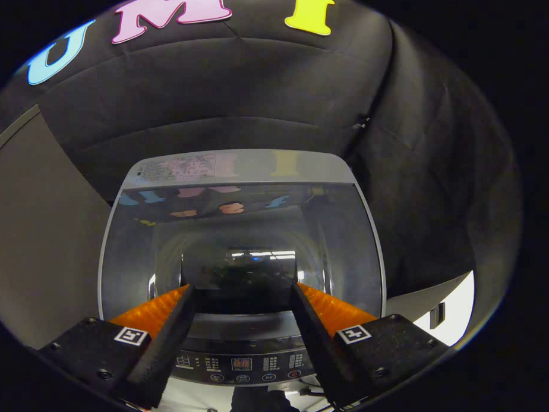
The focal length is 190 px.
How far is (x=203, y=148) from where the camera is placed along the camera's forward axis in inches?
26.33

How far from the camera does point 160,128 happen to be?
0.533 m

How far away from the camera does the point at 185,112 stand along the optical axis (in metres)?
0.517

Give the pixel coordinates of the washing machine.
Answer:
(240,348)

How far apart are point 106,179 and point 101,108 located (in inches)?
15.98

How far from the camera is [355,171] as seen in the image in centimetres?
86.4

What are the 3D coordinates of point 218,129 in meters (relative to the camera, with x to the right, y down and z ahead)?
(-0.187, -0.313, 0.616)

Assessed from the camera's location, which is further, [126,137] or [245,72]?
[126,137]

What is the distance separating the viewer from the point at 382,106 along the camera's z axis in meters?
0.572

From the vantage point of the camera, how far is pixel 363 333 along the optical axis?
0.066m

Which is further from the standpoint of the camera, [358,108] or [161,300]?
[358,108]

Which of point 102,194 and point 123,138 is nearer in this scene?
point 123,138

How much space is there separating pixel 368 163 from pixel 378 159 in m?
0.066

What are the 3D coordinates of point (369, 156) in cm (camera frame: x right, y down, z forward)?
(41.9, -24.5, 75.3)

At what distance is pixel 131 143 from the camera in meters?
0.535

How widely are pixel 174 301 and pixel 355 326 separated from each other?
118mm

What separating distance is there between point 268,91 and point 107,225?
1.990ft

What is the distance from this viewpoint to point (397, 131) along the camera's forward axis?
0.571 m
